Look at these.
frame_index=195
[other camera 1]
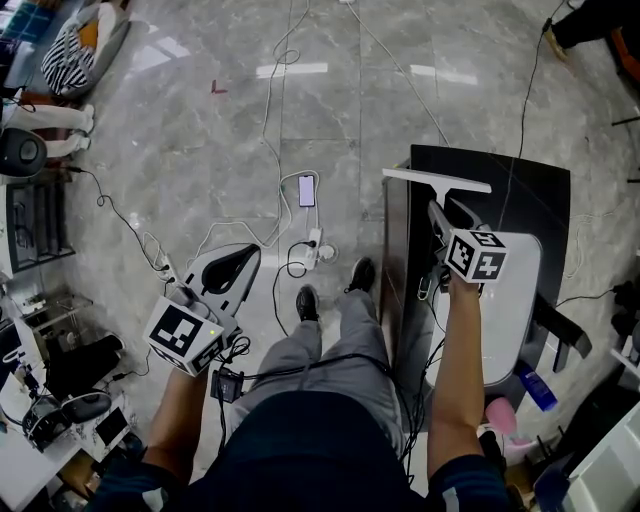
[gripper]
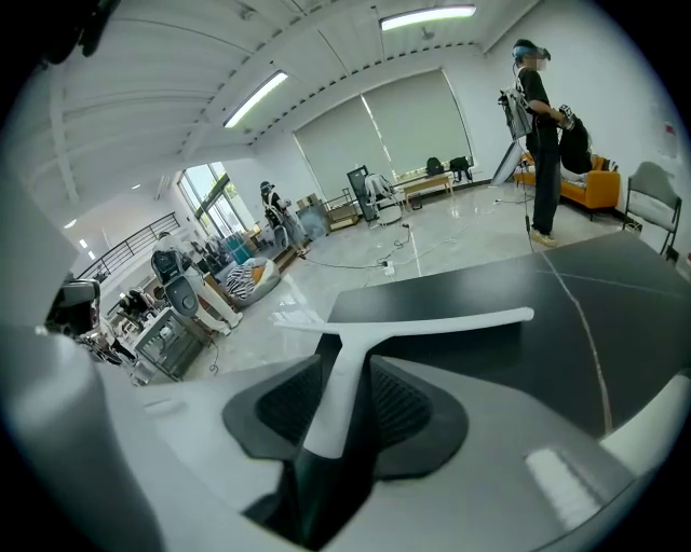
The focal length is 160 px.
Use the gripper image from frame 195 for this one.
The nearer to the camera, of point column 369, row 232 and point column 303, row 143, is point column 369, row 232.
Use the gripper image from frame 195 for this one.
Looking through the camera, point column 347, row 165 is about 11 ft away.
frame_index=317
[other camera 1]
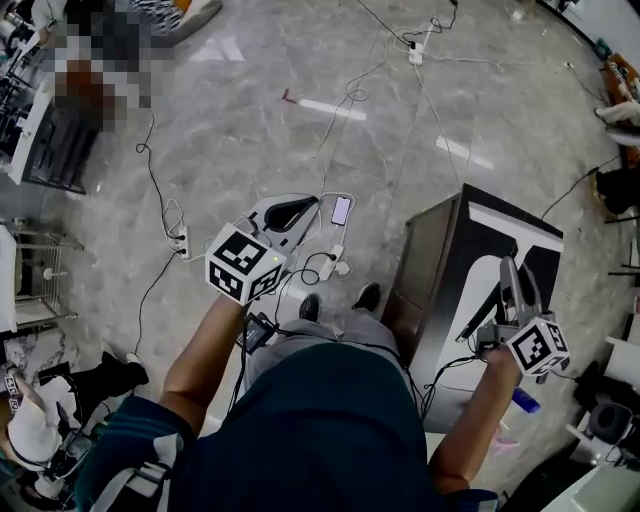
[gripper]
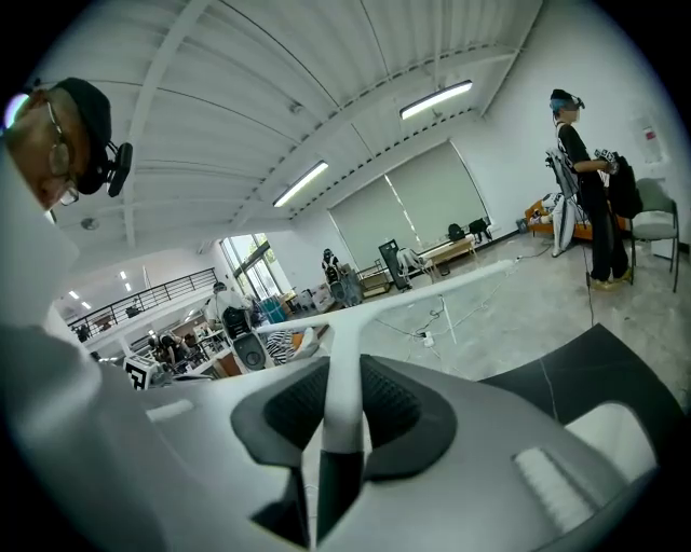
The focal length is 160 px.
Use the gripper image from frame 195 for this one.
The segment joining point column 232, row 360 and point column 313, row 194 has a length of 12 ft.
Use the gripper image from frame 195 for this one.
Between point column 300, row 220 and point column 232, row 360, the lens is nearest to point column 232, row 360.
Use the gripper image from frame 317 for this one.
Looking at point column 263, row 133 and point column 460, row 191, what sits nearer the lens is point column 263, row 133.
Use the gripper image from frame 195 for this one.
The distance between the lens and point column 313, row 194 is 12 ft.
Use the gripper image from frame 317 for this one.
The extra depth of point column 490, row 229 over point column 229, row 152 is 5 ft.
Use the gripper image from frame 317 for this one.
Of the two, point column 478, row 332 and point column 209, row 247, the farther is point column 209, row 247.
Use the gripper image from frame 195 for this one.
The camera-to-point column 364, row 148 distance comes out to 10 ft.
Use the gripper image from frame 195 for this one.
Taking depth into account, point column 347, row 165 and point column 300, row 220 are 6 ft apart.
